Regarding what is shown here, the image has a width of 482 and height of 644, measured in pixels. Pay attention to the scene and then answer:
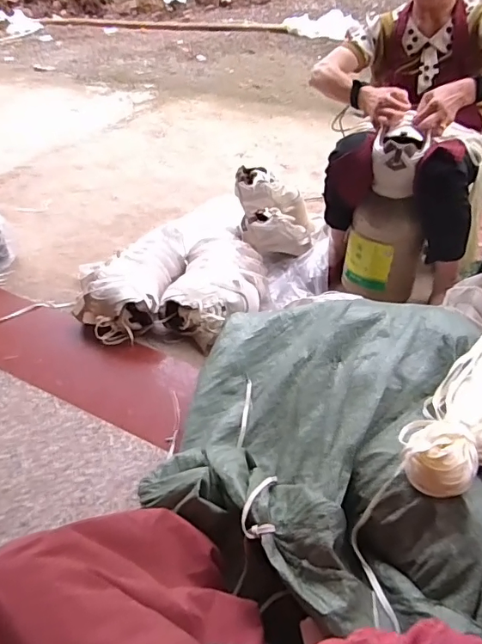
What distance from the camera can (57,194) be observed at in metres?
1.902

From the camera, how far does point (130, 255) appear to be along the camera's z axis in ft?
4.349

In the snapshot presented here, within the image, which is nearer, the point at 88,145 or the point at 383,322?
the point at 383,322

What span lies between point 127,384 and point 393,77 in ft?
3.589

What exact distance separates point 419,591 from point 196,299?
752 mm

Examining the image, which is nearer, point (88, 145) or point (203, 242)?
point (203, 242)

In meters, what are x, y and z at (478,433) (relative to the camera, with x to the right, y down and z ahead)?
(0.328, 0.154, 0.655)

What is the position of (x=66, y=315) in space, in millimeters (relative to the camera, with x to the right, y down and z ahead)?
(-449, -18, 1237)

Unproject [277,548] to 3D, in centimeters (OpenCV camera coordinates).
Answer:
(5.0, 30.4, 64.4)

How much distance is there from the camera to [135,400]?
3.553 feet

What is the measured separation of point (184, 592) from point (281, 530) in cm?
14.8

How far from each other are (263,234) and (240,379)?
56.2cm

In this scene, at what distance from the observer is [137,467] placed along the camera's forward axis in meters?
0.967

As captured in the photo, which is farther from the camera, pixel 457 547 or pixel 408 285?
pixel 408 285

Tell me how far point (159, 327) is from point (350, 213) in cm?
58.0

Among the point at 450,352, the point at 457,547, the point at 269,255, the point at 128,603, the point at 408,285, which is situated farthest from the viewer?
the point at 269,255

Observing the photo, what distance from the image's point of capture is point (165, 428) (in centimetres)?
102.3

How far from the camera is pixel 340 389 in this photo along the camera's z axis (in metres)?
0.794

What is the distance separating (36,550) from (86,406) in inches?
26.01

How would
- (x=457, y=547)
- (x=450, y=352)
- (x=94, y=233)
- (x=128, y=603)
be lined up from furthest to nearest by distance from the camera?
(x=94, y=233) → (x=450, y=352) → (x=457, y=547) → (x=128, y=603)

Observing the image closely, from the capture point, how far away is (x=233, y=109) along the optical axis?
2.651m

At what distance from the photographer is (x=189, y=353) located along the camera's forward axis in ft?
3.877

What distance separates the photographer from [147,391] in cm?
110.0
